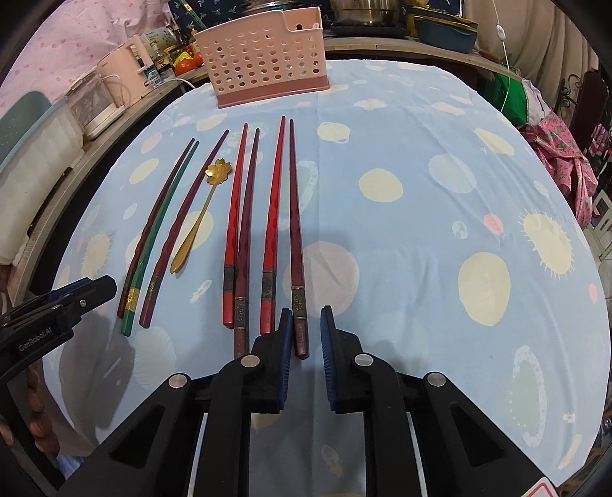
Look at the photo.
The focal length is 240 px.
The point at column 321, row 86 vs the spoon at column 199, row 218: is the first one nearer the camera? Reply YES or NO.
NO
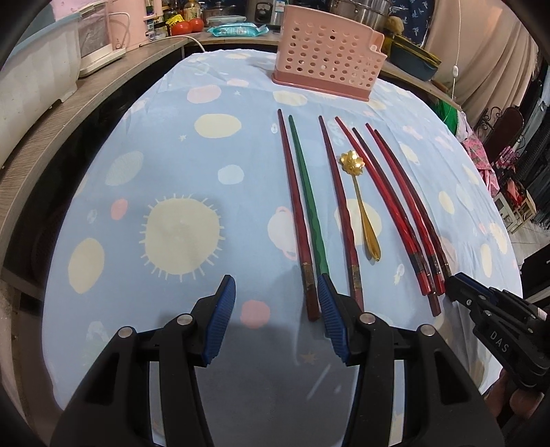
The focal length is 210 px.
The blue patterned tablecloth at column 179, row 144 vs the pink perforated holder at column 327, row 55: is the first one nearer the camera? Reply YES or NO.
YES
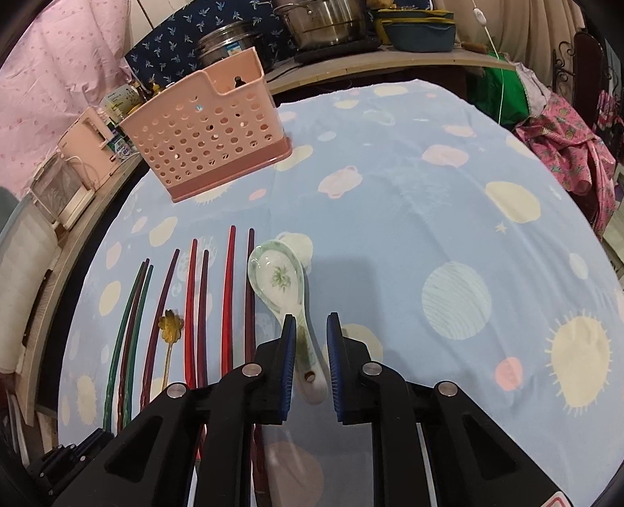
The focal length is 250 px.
The point at column 172, row 314 vs the point at column 257, row 173: is the first one nearer the camera? Reply YES or NO.
YES
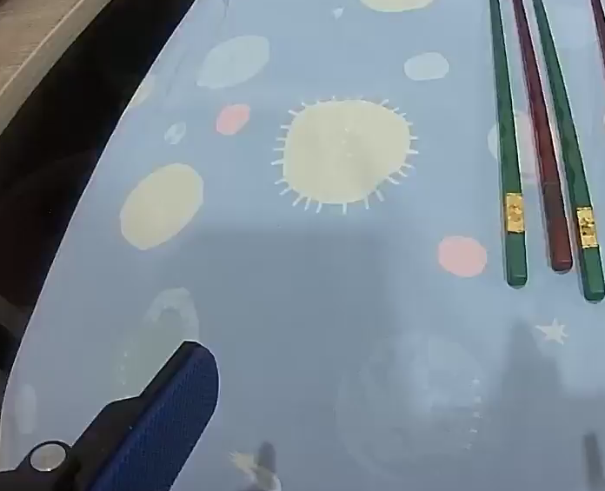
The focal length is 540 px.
The point at column 495, row 328 vs the wooden counter at column 23, row 29: is the first one nearer the camera? Reply YES or NO.
YES
